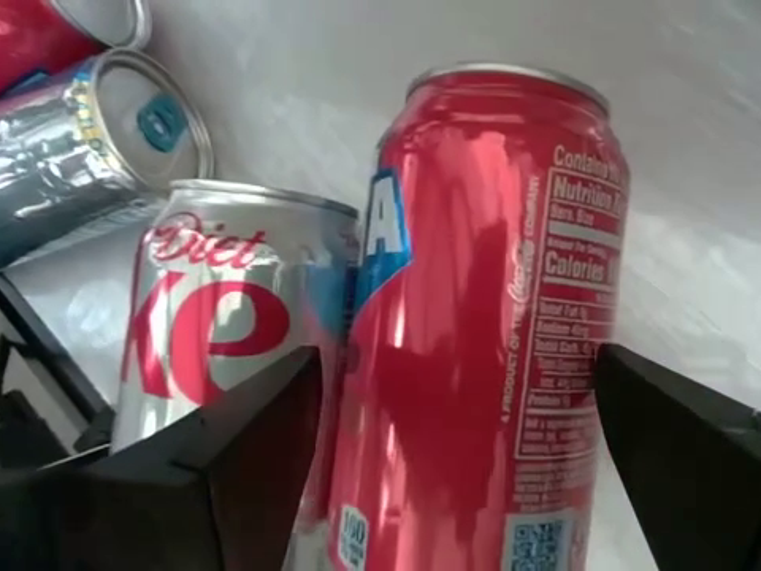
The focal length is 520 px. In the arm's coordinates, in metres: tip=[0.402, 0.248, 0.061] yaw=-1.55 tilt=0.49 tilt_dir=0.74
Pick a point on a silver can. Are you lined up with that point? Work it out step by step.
Silver can: pixel (233, 318)
Spot straight below the gripper: (466, 372)
Offset right in the image ~ -0.054 m
Offset up in the image ~ 0.011 m
Image right, in the arm's axes = (cos(yaw), sin(yaw)) = (cos(-1.55), sin(-1.55)) = (0.021, -1.000)
Image up, in the arm's axes = (-sin(yaw), cos(yaw)) = (1.000, 0.021)
Move = offset right * image right + offset up * image up = -0.054 * (0.021, -1.000) + 0.011 * (1.000, 0.021) = (0.010, 0.054) m
Target = tip + move = (0.402, 0.248) + (0.010, 0.054) = (0.412, 0.302) m
Distance to move = sqrt(0.010**2 + 0.054**2) = 0.055 m
Lined up (within 0.02 m)? 0.055 >= 0.02, so no
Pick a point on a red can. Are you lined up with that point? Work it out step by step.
Red can: pixel (489, 318)
Spot straight below the gripper: (466, 372)
Offset right in the image ~ 0.007 m
Offset up in the image ~ 0.013 m
Image right, in the arm's axes = (cos(yaw), sin(yaw)) = (cos(-1.55), sin(-1.55)) = (0.021, -1.000)
Image up, in the arm's axes = (-sin(yaw), cos(yaw)) = (1.000, 0.021)
Move = offset right * image right + offset up * image up = 0.007 * (0.021, -1.000) + 0.013 * (1.000, 0.021) = (0.013, -0.007) m
Target = tip + move = (0.402, 0.248) + (0.013, -0.007) = (0.415, 0.241) m
Distance to move = sqrt(0.013**2 + (-0.007)**2) = 0.015 m
Lined up (within 0.02 m)? 0.015 < 0.02, so yes
